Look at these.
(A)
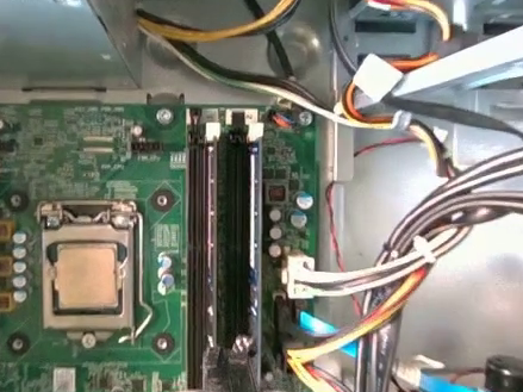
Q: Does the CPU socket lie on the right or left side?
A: left
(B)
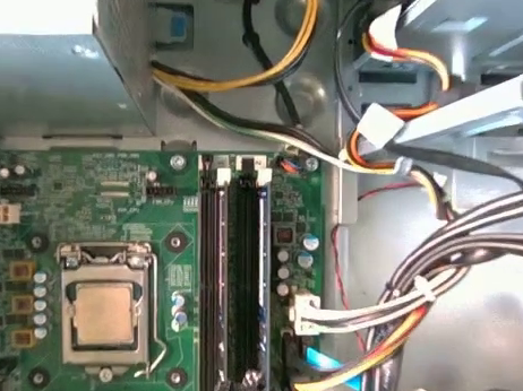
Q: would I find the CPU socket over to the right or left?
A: left
